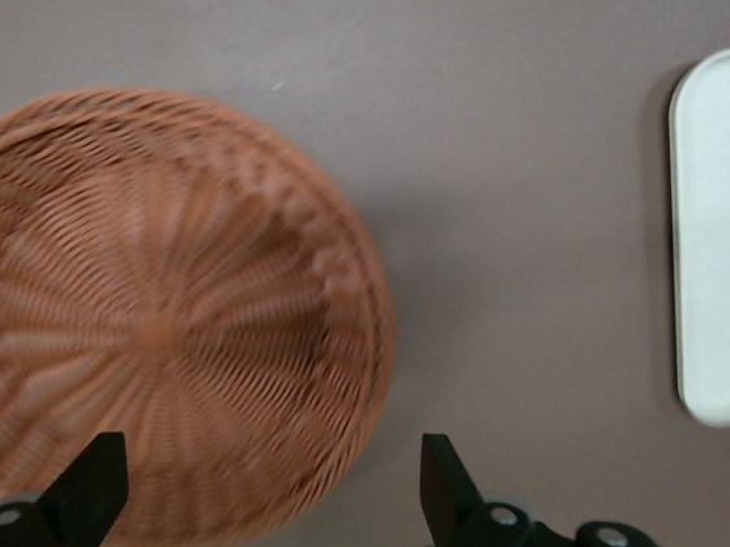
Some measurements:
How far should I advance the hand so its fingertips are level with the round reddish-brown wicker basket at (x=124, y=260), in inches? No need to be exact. Roughly 7 inches ahead of the tips.
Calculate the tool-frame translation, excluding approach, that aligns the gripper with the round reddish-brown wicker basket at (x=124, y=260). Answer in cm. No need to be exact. Shift 11 centimetres left and 4 centimetres up.
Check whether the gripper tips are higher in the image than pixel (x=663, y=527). Yes.
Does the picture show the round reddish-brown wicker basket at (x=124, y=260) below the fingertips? No.
